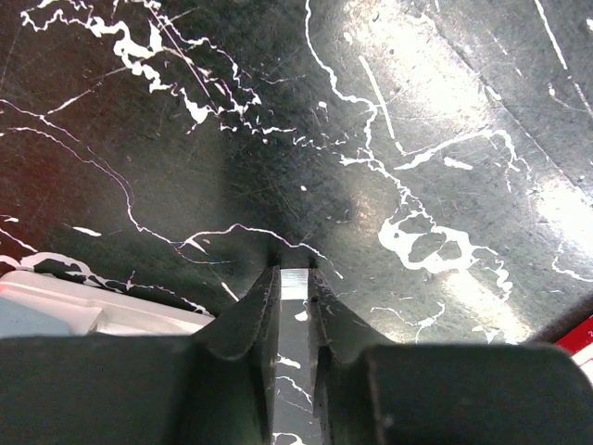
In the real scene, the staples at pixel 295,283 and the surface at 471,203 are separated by 3.0 inches, point to point.
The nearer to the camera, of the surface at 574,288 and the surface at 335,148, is the surface at 335,148.
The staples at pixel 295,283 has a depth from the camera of 6.1 inches.
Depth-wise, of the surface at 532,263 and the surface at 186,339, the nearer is the surface at 186,339.
